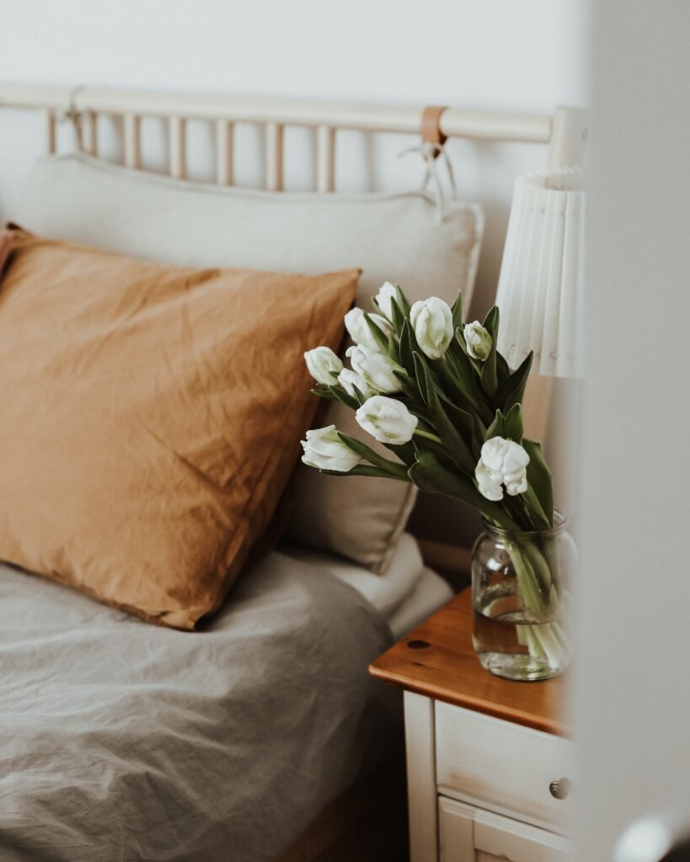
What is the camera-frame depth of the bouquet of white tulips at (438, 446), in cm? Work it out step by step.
Edges: (303, 355), (563, 651)
Actual span parallel to the image plane ≈ 38.1 cm
Span in the image = √((563 - 303)² + (651 - 355)²) = 394 px
Focal length ≈ 1020 px
Distance = focal length × actual span / span in the image = 1020 × 38.1 / 394 = 98.6 cm
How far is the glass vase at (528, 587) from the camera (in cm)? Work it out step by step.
Edges: (555, 512), (555, 675)
Actual span parallel to the image plane ≈ 17.4 cm
Span in the image = 675 - 512 = 163 px
Distance = focal length × actual span / span in the image = 1020 × 17.4 / 163 = 108.9 cm
